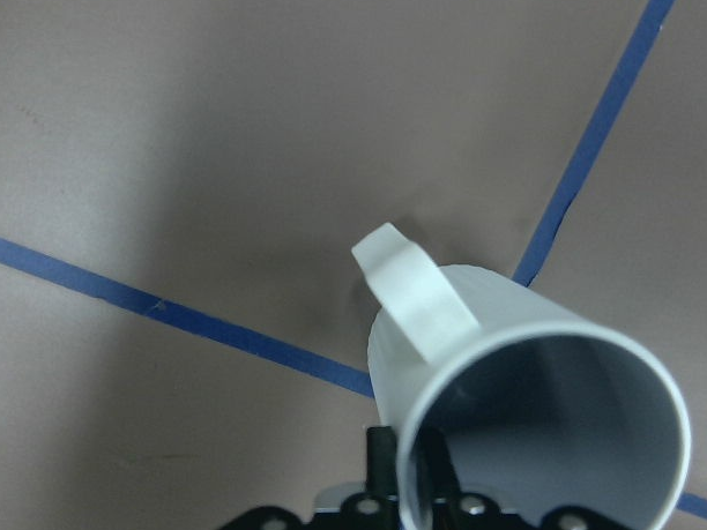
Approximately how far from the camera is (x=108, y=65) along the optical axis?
0.21 metres

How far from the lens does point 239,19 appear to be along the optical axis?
8.24 inches

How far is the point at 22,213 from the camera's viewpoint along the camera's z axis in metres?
0.22

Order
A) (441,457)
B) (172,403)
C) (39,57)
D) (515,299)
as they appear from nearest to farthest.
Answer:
1. (441,457)
2. (515,299)
3. (39,57)
4. (172,403)

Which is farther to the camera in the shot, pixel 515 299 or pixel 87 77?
pixel 87 77

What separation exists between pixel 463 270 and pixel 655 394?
0.09 metres

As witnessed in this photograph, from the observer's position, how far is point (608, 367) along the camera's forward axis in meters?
0.17

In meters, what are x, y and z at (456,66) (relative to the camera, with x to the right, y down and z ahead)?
(0.042, -0.081, 0.217)

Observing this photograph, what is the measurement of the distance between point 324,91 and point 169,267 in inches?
3.82

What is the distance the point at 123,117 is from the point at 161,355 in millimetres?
100

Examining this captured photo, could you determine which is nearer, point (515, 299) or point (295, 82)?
point (515, 299)

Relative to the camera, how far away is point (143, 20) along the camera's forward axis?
207mm

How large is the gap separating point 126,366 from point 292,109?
131 millimetres

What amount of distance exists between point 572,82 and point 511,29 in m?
0.03

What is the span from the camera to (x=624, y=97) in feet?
0.73

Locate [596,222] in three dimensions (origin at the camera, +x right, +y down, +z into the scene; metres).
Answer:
(0.107, -0.019, 0.232)

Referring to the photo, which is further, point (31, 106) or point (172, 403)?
point (172, 403)

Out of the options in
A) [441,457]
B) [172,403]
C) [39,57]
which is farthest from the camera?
[172,403]

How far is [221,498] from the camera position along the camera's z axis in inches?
9.72

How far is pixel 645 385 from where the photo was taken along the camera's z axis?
15.3 centimetres

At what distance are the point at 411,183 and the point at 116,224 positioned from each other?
0.405ft

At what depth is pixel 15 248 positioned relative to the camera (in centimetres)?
22.1

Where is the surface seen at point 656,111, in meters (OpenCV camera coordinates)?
(0.129, -0.065, 0.225)
